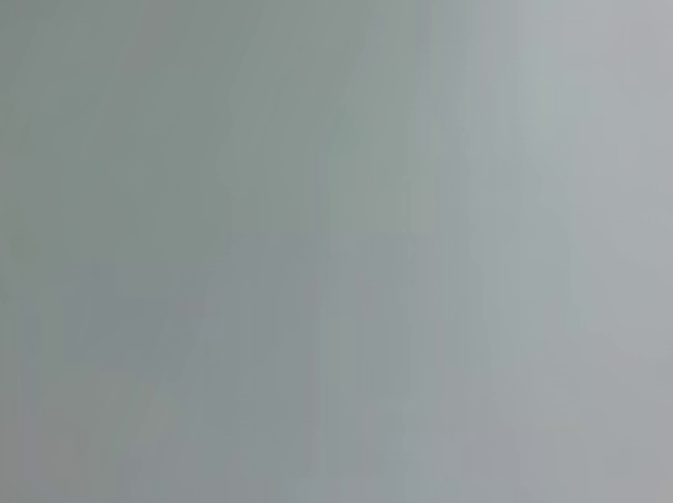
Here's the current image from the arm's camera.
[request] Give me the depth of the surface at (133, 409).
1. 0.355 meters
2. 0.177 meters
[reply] 1
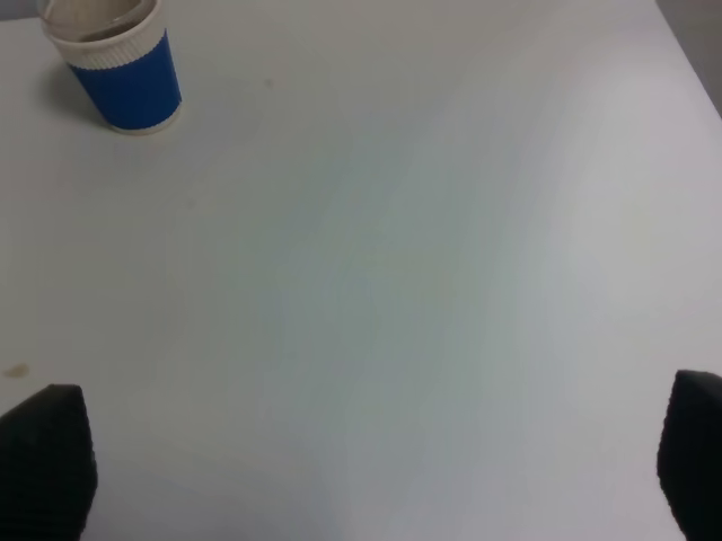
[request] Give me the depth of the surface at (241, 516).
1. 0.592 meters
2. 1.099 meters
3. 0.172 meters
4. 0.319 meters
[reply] 4
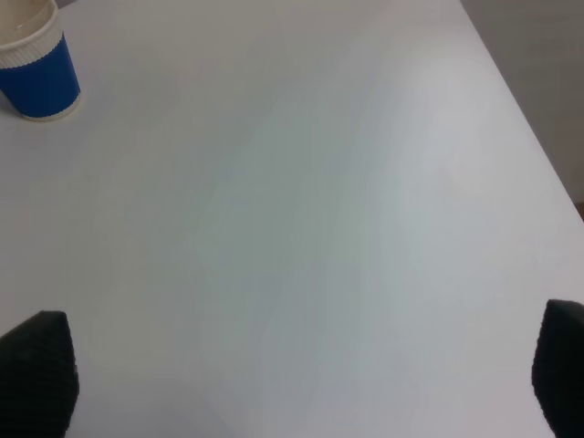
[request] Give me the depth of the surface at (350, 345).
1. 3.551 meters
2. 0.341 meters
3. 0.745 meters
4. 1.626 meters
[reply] 2
